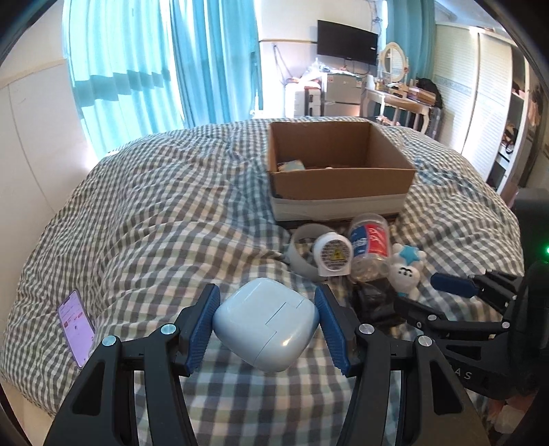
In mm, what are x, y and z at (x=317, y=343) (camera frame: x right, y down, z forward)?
(47, 99, 174)

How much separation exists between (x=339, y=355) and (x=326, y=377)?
10.1 centimetres

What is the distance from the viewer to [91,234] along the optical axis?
338 mm

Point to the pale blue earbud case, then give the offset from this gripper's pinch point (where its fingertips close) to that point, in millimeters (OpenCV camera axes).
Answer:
[266, 324], offset (0, 5, -42)

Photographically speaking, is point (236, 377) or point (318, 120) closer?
point (236, 377)

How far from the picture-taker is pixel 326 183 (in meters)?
0.259

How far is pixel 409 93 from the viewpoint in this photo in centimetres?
160.6

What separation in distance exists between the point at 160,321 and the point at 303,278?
16.6 centimetres

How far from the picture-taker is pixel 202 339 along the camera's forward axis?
0.081 m

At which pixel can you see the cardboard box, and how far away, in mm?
(338, 175), 250 mm

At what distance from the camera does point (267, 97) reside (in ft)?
6.387

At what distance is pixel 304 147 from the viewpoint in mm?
408

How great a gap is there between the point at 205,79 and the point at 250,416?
2.499 meters

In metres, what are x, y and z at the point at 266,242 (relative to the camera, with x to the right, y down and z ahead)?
(-0.001, 0.010, 0.298)

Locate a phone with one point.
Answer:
(76, 326)

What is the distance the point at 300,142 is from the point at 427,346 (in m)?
0.416

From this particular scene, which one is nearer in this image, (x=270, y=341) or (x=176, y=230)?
(x=270, y=341)

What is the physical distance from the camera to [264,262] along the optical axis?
0.824 feet

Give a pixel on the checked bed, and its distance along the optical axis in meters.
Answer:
(154,223), 0.256 meters

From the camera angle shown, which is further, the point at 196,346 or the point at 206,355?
the point at 206,355

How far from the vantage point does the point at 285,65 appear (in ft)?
5.462
